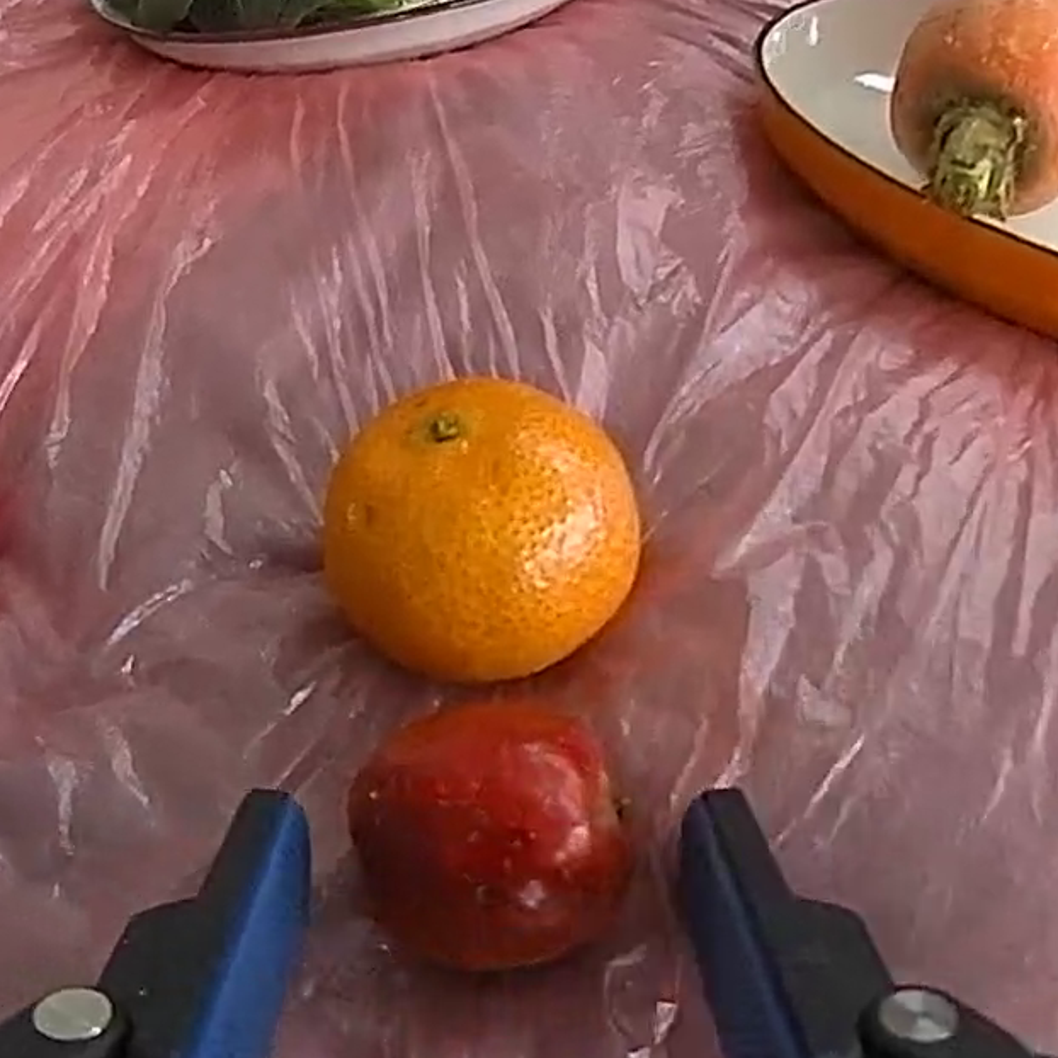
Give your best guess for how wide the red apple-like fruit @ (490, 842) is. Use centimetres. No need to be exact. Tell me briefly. Width-wise, the red apple-like fruit @ (490, 842) comes in at 3cm.
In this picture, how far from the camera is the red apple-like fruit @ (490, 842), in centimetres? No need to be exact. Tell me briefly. The depth of the red apple-like fruit @ (490, 842) is 11cm.
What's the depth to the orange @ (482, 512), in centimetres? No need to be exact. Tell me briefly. The orange @ (482, 512) is at a depth of 13cm.
